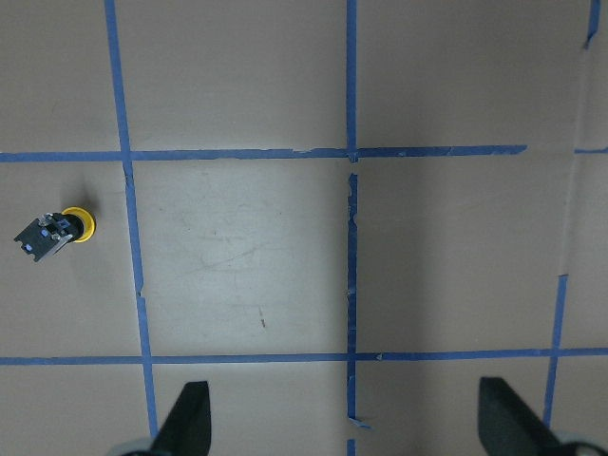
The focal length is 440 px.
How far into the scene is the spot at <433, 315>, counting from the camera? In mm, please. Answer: 509 mm
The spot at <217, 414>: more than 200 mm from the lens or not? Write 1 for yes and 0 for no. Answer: 1
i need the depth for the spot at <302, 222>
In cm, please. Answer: 48.3 cm
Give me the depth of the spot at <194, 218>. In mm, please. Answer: 482 mm
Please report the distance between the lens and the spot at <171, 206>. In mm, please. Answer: 479 mm
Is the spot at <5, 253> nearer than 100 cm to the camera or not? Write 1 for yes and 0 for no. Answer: 1
